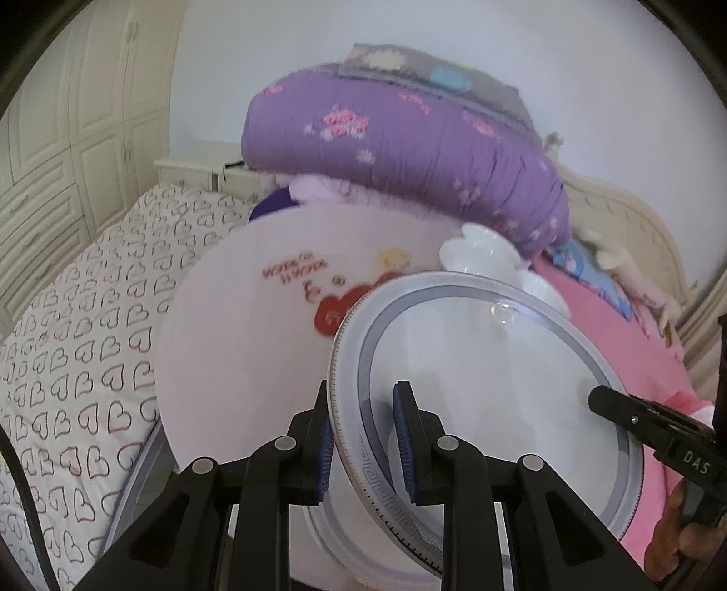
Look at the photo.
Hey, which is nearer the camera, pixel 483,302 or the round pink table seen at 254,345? Looks like pixel 483,302.
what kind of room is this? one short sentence It's a bedroom.
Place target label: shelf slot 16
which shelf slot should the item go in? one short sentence It should go in shelf slot 16.
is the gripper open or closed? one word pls Open
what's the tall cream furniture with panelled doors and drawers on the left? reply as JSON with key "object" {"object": "wardrobe"}
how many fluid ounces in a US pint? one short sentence A US pint is 16 US fluid ounces.
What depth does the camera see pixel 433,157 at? I'd estimate 0.624 m.
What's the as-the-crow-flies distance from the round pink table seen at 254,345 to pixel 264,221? I'd say 0.244 m.
